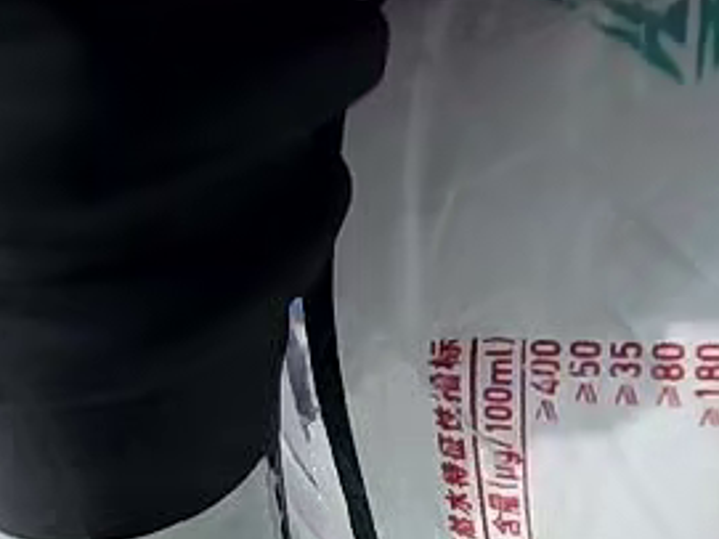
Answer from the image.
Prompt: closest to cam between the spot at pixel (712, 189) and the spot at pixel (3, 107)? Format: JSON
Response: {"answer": "spot at pixel (3, 107)"}

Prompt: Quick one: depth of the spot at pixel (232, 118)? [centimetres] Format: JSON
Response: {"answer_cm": 4.7}

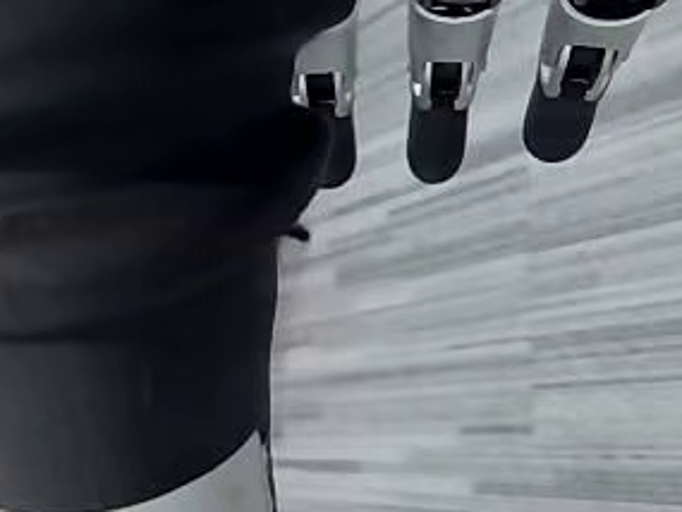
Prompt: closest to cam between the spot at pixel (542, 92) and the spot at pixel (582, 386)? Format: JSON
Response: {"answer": "spot at pixel (542, 92)"}

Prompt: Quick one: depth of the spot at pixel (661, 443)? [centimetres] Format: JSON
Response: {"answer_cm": 64.3}

